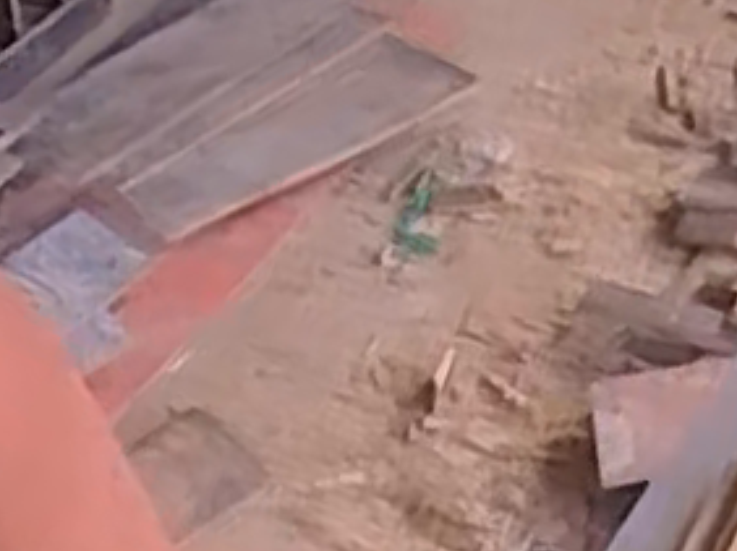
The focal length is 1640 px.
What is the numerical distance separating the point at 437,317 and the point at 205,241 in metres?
0.417

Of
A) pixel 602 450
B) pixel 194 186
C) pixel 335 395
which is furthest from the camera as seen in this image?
pixel 194 186

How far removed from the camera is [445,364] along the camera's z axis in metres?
2.367

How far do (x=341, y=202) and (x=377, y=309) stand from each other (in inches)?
9.99

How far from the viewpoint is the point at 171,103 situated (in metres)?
2.888

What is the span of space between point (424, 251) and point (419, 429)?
45.6 cm

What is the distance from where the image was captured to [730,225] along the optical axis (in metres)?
2.525

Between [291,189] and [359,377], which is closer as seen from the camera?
[359,377]

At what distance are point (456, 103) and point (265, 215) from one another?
46.8cm

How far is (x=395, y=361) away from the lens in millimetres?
2408

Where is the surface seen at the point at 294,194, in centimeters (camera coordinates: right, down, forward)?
(-12.5, -13.6, 275.5)

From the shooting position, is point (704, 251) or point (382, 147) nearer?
point (704, 251)

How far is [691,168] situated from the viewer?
8.987ft

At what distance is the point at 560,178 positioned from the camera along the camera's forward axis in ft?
9.124

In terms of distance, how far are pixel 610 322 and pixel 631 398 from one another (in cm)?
22.3

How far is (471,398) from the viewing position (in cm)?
230.4

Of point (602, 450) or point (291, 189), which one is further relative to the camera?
point (291, 189)

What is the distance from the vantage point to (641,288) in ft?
8.160

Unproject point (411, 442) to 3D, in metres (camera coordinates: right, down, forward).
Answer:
(0.059, 0.226, 2.241)

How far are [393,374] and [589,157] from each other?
66.0 cm

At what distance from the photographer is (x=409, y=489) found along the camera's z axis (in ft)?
7.157

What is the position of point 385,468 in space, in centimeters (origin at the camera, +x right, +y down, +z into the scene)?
(2.3, 25.8, 222.0)

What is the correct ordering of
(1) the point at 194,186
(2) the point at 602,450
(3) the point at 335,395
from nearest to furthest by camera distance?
1. (2) the point at 602,450
2. (3) the point at 335,395
3. (1) the point at 194,186
